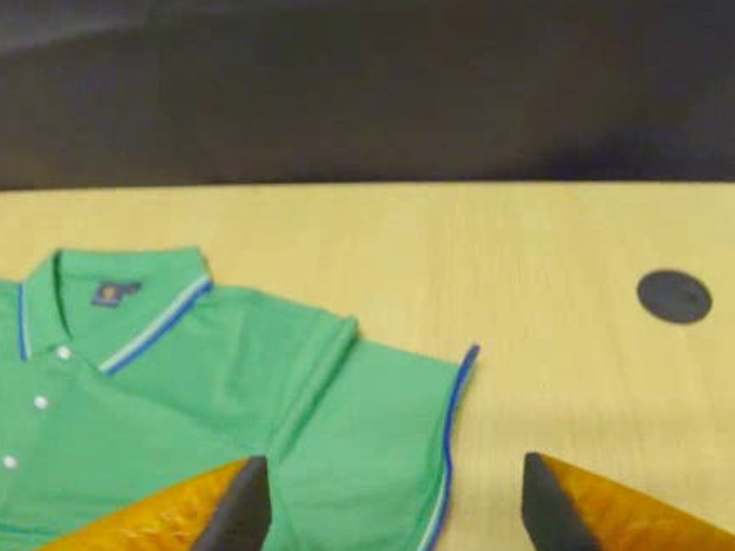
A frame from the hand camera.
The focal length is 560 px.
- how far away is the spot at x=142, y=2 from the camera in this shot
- Depth: 36.2cm.
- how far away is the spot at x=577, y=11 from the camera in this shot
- Depth: 33.2cm.
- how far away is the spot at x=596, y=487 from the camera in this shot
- Depth: 11.7cm.
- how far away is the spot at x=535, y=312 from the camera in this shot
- Depth: 35.0cm.
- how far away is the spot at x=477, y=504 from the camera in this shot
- Depth: 25.5cm.
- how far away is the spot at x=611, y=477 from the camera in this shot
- Depth: 25.2cm.
